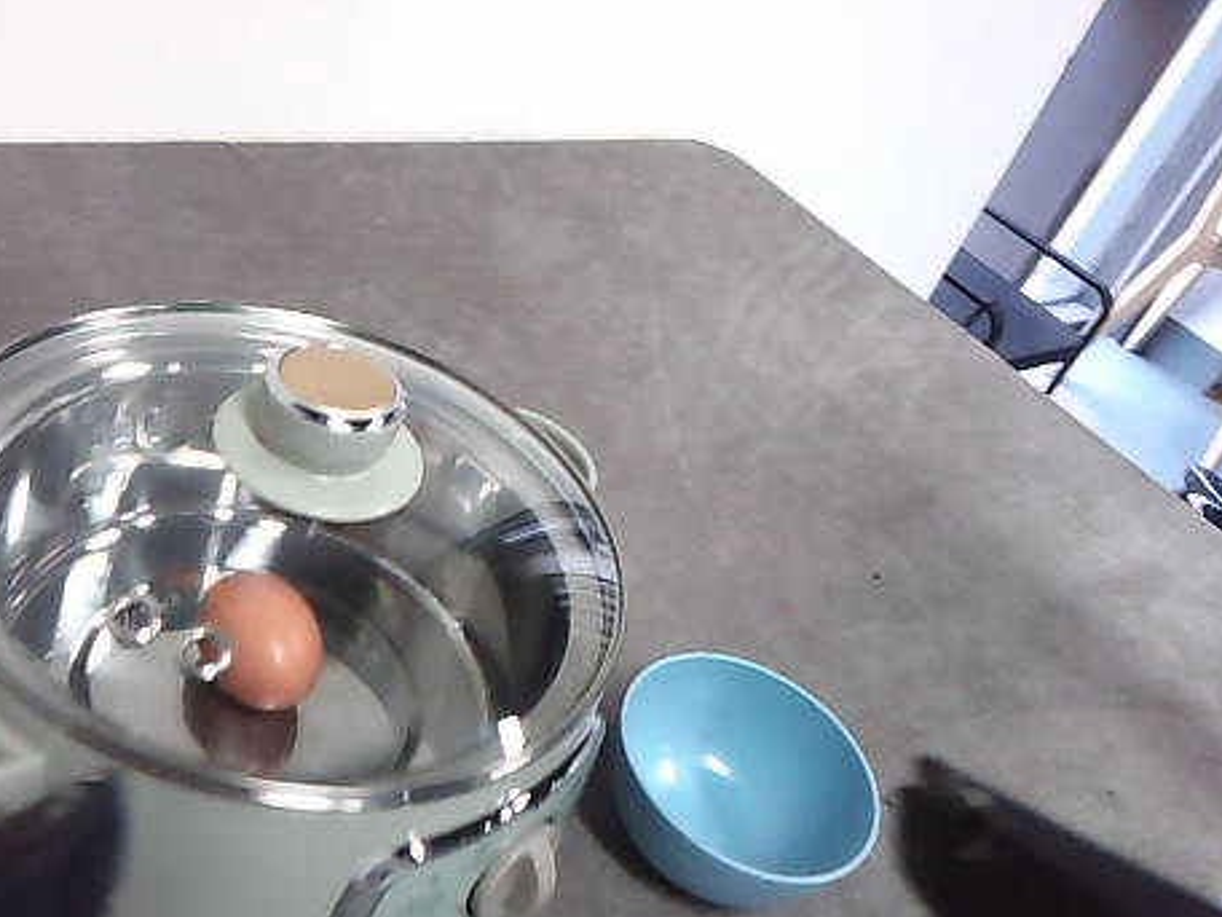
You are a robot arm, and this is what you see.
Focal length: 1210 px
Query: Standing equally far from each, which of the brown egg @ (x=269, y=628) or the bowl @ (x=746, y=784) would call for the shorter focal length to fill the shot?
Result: The bowl
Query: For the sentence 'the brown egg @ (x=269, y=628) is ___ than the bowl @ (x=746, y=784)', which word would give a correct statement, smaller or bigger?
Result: Smaller
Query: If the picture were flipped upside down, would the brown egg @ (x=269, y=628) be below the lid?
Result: No
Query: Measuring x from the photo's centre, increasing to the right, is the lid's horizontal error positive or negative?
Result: Negative
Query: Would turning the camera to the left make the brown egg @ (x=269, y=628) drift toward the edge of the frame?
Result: No
